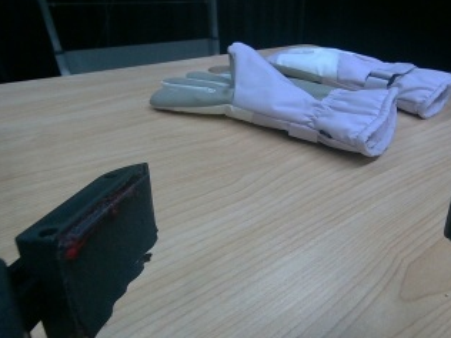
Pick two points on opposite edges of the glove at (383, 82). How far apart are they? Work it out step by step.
Physical span ~ 22.8 cm
Endpoints: (272, 55), (447, 98)
Span in the image = sqrt((447 - 272)**2 + (98 - 55)**2) = 180 px
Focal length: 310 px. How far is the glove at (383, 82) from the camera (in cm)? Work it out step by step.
Depth = focal length * physical span / span in the image = 310 * 22.8 / 180 = 39.3 cm
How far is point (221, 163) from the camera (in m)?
0.247
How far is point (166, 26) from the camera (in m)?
1.363
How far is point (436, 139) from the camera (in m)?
0.294
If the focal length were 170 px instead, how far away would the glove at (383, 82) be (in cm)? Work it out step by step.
Depth = focal length * physical span / span in the image = 170 * 22.8 / 180 = 21.5 cm
